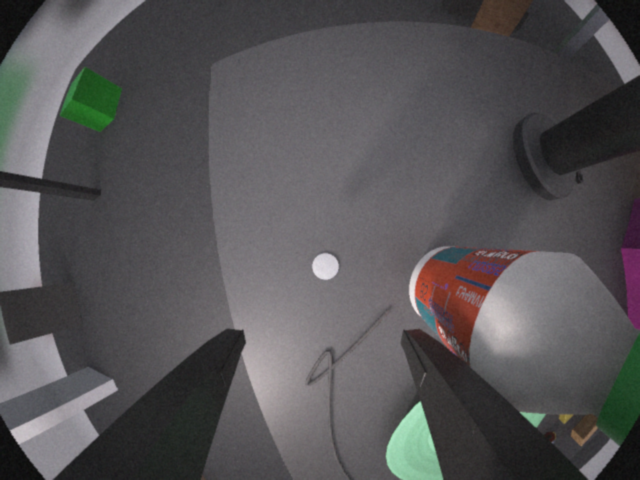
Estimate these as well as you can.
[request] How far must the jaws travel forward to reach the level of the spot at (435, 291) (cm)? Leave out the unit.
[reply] 1.6
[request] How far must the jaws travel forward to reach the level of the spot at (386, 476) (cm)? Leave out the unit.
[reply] 0.6
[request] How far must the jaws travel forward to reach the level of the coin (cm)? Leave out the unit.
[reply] 7.5
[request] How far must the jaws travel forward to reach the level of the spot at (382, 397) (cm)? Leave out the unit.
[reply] 4.3
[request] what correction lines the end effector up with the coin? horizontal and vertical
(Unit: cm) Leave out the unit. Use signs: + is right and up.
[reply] [+0.2, +1.1]
